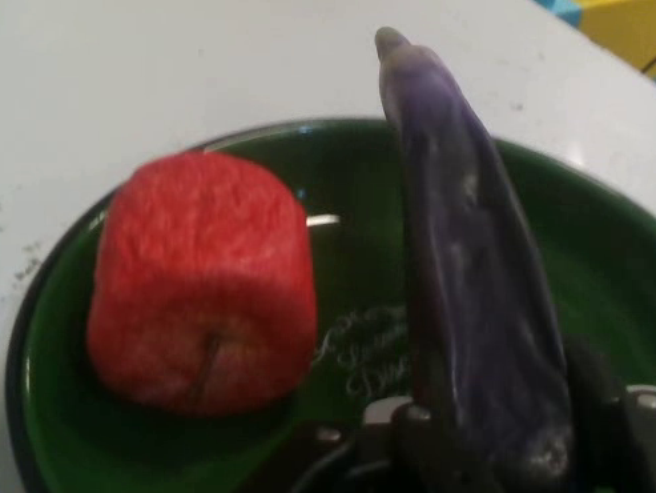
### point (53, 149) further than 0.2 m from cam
yes

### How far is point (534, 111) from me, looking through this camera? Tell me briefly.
In camera coordinates, point (534, 111) has a depth of 0.406 m.

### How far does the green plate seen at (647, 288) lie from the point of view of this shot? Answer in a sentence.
The depth at the green plate seen at (647, 288) is 0.278 m.

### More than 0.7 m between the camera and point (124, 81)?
no

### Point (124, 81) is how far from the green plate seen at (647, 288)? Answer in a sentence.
Going straight from the green plate seen at (647, 288) to point (124, 81) covers 0.263 m.

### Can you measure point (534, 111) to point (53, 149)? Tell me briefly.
distance from point (534, 111) to point (53, 149) is roughly 0.230 m

